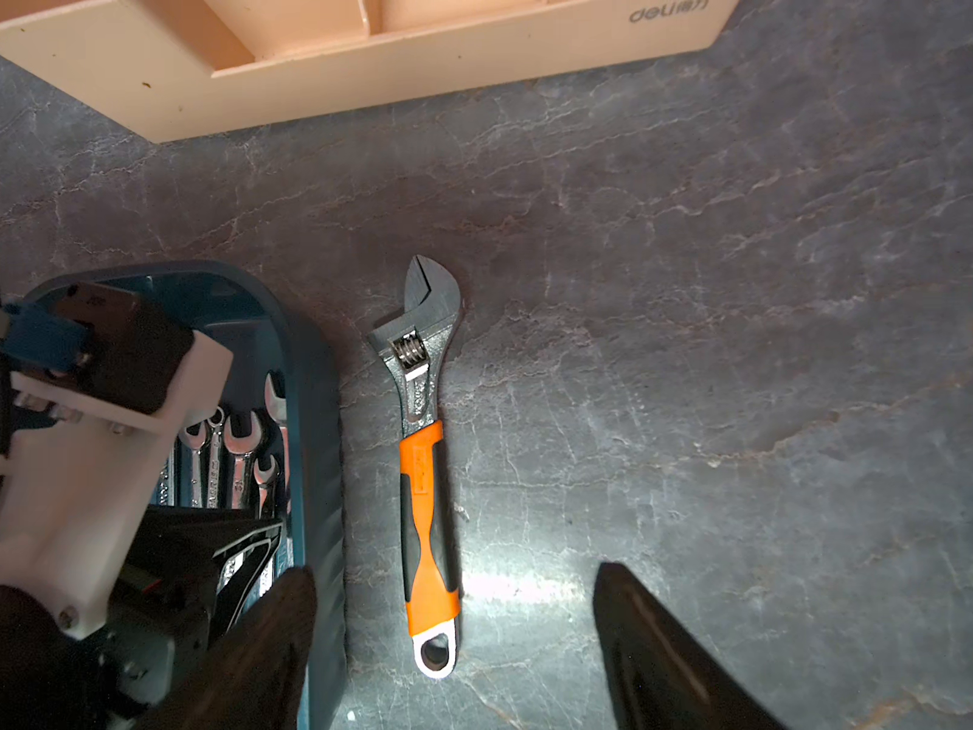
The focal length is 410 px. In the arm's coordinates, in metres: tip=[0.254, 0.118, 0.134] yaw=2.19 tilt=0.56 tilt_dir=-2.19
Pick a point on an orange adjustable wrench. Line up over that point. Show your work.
Orange adjustable wrench: at (420, 480)
Where the gripper would land: (499, 478)
Error right in the image ≈ -0.039 m
Error up in the image ≈ 0.001 m
Image right, in the arm's axes = (cos(yaw), sin(yaw)) = (cos(2.19), sin(2.19)) = (-0.580, 0.814)
Image up, in the arm's axes = (-sin(yaw), cos(yaw)) = (-0.814, -0.580)
Move = error right × image right + error up × image up = -0.039 × (-0.580, 0.814) + 0.001 × (-0.814, -0.580) = (0.022, -0.032) m
Target = tip + move = (0.254, 0.118) + (0.022, -0.032) = (0.276, 0.086) m
Distance to move = √(0.022² + (-0.032)²) = 0.039 m
Lined up to begin with (within 0.02 m)? 0.039 ≥ 0.02, so no
